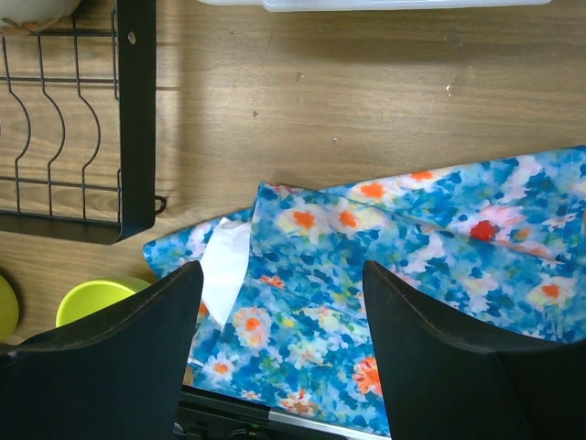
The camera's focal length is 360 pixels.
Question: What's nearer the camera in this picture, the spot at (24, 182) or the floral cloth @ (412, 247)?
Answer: The floral cloth @ (412, 247).

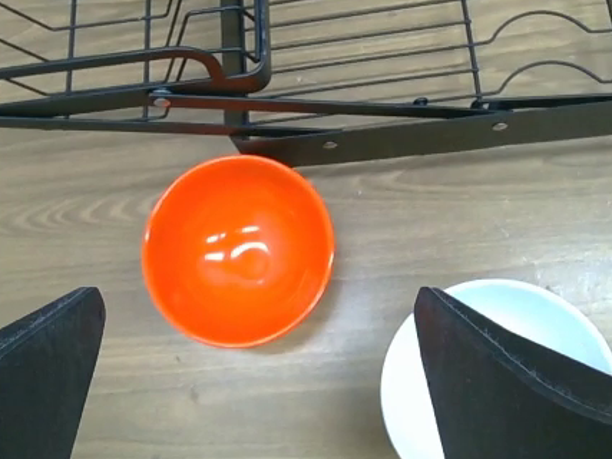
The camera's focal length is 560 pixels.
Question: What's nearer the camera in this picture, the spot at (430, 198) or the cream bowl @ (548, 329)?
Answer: The cream bowl @ (548, 329).

